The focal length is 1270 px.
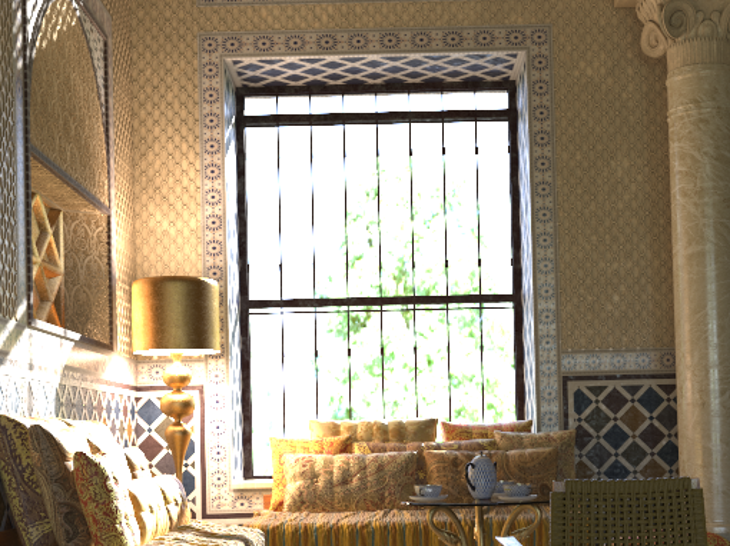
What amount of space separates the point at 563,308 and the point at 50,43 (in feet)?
16.8

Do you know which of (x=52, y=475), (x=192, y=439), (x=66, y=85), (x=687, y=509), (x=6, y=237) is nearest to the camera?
(x=687, y=509)

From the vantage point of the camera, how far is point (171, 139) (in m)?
11.9

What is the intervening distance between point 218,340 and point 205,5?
3.30 m

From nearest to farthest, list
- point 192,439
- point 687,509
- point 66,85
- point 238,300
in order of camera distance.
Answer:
point 687,509 → point 66,85 → point 192,439 → point 238,300

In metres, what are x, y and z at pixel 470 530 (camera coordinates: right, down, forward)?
(0.85, 2.09, 10.10)

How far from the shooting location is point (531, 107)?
11922 mm

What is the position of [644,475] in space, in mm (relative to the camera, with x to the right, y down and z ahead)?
(2568, 1853, 11462)

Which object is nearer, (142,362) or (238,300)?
(142,362)

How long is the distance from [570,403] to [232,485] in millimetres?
3186

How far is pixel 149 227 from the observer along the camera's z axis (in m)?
11.9

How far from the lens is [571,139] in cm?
1188

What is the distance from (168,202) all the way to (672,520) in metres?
7.62

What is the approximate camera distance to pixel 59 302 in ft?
33.1

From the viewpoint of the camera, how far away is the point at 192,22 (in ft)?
39.7

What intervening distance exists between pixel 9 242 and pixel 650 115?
6401 mm

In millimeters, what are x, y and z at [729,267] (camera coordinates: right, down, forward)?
(3101, -40, 10797)

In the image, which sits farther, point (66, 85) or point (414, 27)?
point (414, 27)

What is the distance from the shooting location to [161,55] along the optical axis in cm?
1206

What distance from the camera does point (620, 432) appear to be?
453 inches

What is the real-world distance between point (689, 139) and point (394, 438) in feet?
11.9

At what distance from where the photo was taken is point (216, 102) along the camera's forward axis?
39.3 feet

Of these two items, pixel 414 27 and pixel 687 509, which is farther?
pixel 414 27
